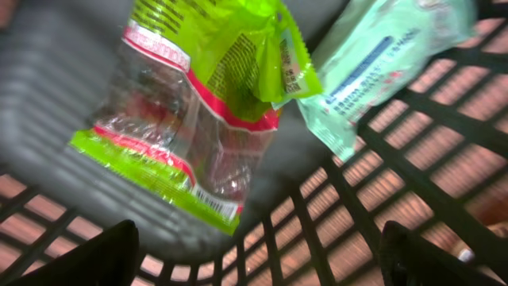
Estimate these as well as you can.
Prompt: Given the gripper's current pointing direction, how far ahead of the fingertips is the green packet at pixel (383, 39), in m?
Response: 0.087 m

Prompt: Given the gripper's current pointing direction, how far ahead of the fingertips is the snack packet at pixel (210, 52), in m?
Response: 0.086 m

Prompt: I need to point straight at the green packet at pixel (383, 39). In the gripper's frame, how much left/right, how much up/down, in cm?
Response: Right 7.4 cm / up 6.2 cm

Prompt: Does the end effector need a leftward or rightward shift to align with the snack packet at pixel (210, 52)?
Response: Left

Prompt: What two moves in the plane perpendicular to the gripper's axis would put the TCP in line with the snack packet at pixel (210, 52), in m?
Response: Left 0.025 m / up 0.054 m

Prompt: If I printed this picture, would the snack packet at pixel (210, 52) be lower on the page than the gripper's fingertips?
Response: No

